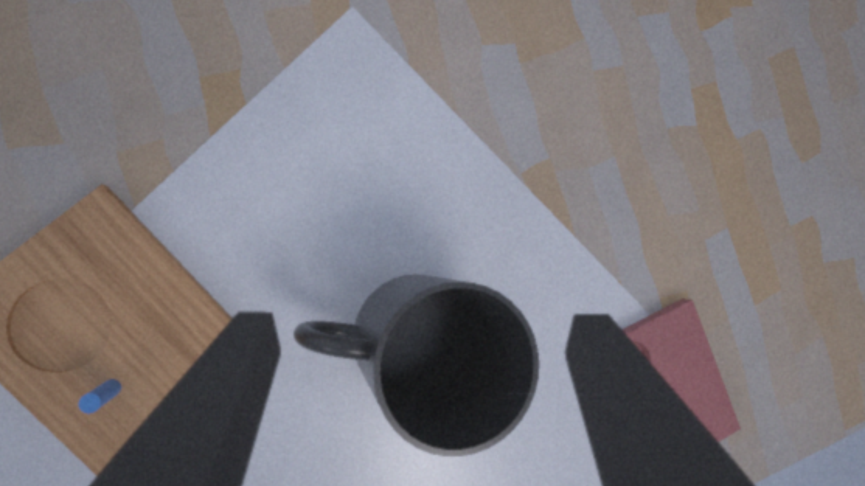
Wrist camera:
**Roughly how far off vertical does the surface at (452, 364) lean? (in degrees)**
89 degrees

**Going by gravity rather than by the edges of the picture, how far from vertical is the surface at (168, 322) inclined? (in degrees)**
90 degrees

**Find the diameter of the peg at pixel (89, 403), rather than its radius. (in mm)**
10 millimetres

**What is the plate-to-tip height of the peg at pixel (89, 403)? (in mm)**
30 millimetres

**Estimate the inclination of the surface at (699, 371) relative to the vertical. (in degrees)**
90 degrees

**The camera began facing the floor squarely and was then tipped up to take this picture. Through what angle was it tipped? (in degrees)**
15 degrees

